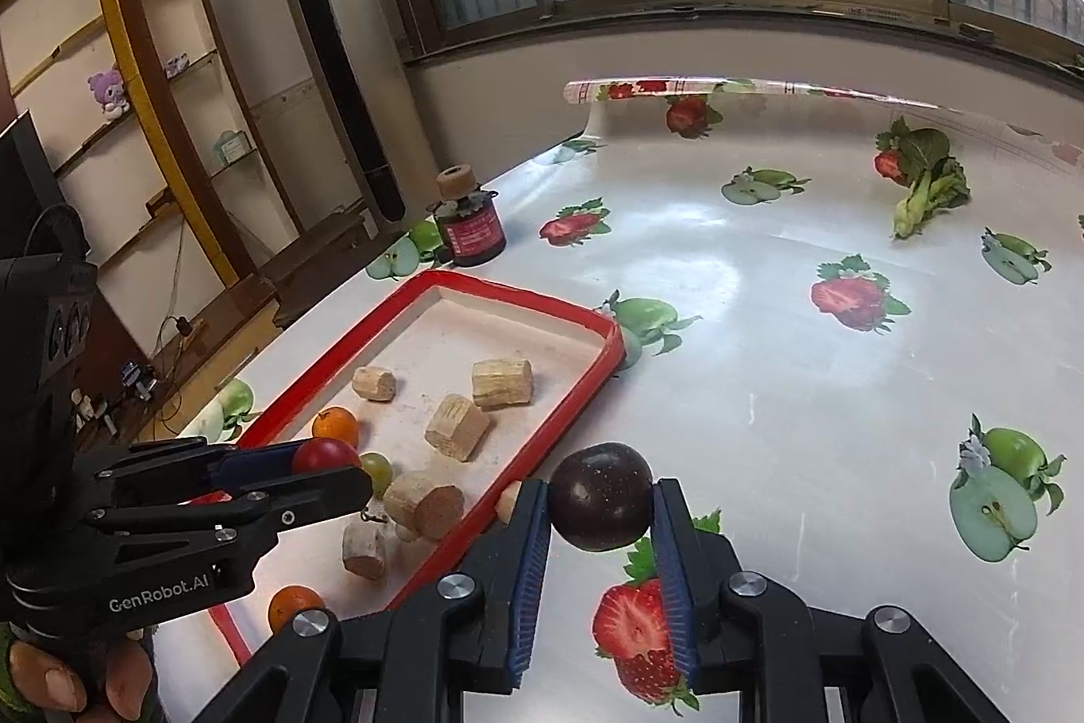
Please tell me the depth of the tray as seen from the camera. Use inches. A rough figure will do. Number only.
=> 15
need distance the block at 457,424 to the tray at 445,320
Use inches. A rough figure will do. Number only.
=> 6
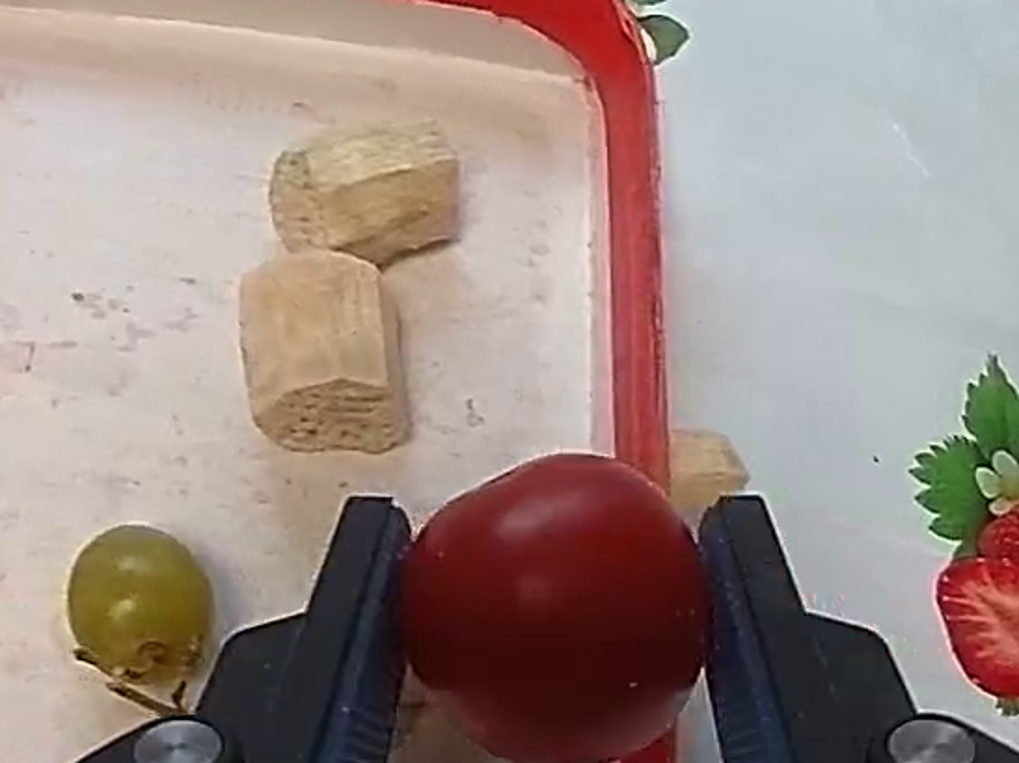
Please tell me the depth of the green fruit at 136,590 as seen from the camera. Use inches. A rough figure will do. Number only.
=> 7
need distance the tomato at 550,590 to the green fruit at 136,590
Use inches. A rough figure will do. Number only.
=> 4
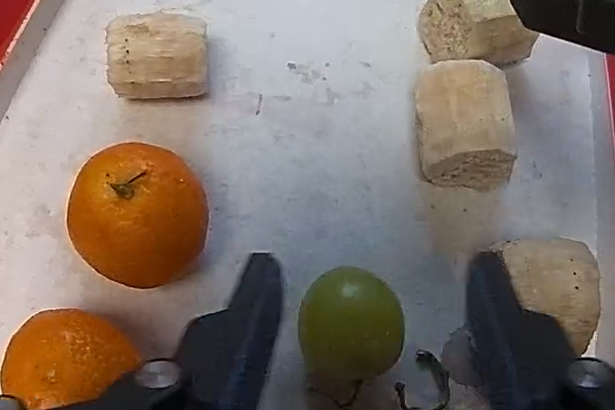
Please tell me the depth of the green fruit at 353,325 as seen from the camera. Use inches. A rough figure will do. Number only.
=> 5
